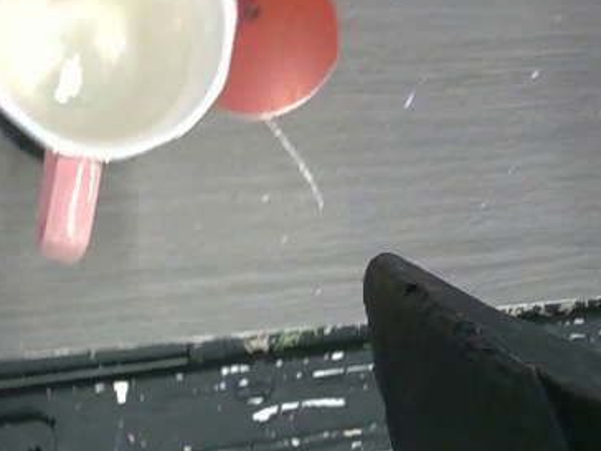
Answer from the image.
Input: Given the spot at 332,324 and the spot at 2,167, return the one closer to the camera.
A) the spot at 2,167
B) the spot at 332,324
Output: A)
Input: Please report the distance between the lens and the spot at 365,382.
A) 22 cm
B) 39 cm
Output: B)
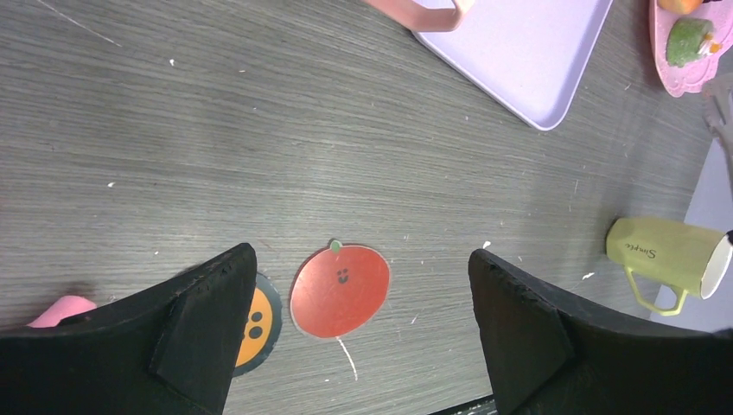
Input: Given the spot at 41,80 and the spot at 412,368, return the one closer to the camera.
A) the spot at 412,368
B) the spot at 41,80
Output: B)
Input: Please report the distance between the lens and the spot at 355,216.
A) 59 cm
B) 29 cm
C) 20 cm
D) 41 cm
Output: B)
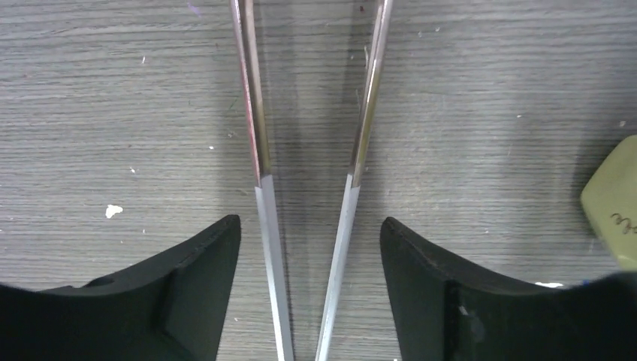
Input: Please report the distance between the lens and the spot at 193,190.
A) 17 cm
B) 29 cm
C) 10 cm
D) 51 cm
Output: A)
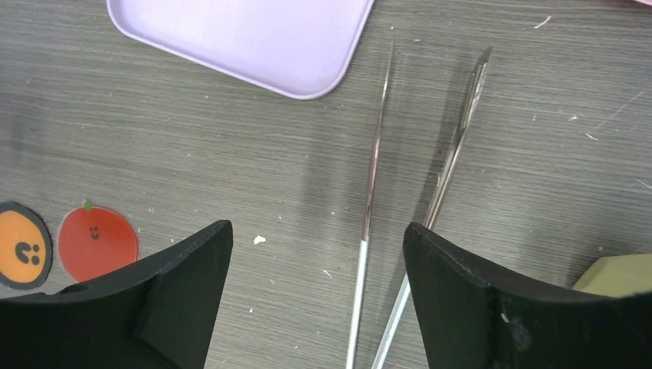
Input: Please report the distance between the lens and the spot at 304,203.
A) 7 cm
B) 14 cm
C) 28 cm
Output: C)
